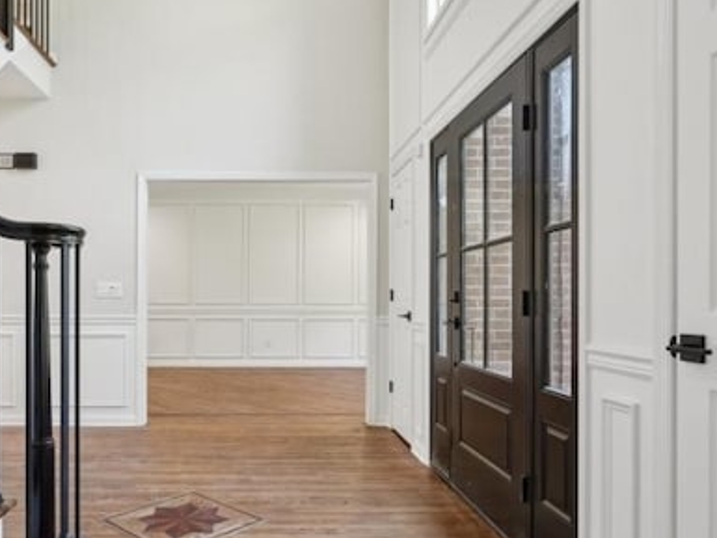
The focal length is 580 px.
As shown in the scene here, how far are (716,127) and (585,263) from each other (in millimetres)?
605

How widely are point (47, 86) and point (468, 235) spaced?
3.46 m

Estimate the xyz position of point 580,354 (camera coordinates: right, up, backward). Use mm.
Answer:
(699, -281, -1986)

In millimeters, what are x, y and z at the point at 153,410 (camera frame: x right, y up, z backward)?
(-1857, -1282, -4955)

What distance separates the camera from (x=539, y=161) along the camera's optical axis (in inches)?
91.7

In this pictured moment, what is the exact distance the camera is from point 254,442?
13.1 ft

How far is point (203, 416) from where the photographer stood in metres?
4.78

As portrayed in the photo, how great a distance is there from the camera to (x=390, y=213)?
15.5 feet

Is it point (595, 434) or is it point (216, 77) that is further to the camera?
point (216, 77)

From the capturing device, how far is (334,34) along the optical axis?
189 inches

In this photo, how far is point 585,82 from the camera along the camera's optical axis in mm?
2001

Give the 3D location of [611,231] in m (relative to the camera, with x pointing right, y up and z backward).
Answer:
(0.74, 0.11, -1.86)

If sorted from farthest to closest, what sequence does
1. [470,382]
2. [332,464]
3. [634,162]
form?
[332,464], [470,382], [634,162]

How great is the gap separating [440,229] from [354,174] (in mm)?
1448

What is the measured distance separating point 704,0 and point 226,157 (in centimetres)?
364

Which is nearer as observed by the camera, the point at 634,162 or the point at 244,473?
the point at 634,162

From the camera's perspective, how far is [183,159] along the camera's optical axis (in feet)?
15.0

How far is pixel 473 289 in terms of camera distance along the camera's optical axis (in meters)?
2.99

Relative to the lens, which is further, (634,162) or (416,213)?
(416,213)

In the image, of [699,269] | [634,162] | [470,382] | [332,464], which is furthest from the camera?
[332,464]

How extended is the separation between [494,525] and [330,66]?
3616mm

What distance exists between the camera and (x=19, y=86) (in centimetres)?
407

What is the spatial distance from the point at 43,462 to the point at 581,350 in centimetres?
170
